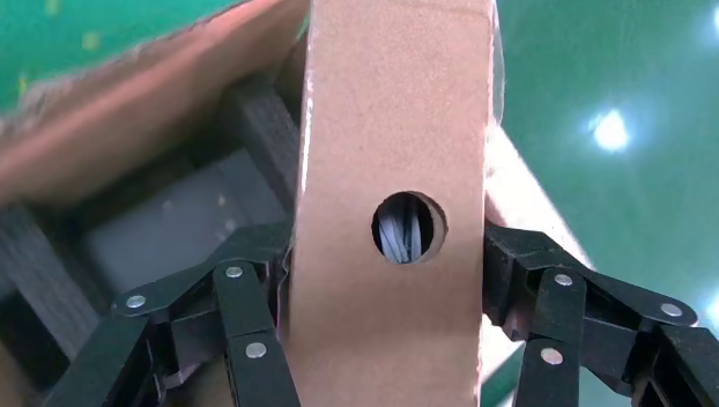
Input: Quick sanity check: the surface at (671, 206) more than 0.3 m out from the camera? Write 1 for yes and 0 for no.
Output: 1
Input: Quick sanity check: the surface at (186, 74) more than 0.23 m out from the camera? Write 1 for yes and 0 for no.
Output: 1
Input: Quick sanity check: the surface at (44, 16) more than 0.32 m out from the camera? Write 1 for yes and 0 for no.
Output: 1
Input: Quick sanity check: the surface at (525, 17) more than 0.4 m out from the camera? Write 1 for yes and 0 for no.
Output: 1
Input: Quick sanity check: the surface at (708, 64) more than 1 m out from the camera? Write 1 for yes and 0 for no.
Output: 0
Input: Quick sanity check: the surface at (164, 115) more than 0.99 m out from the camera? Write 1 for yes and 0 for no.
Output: 0
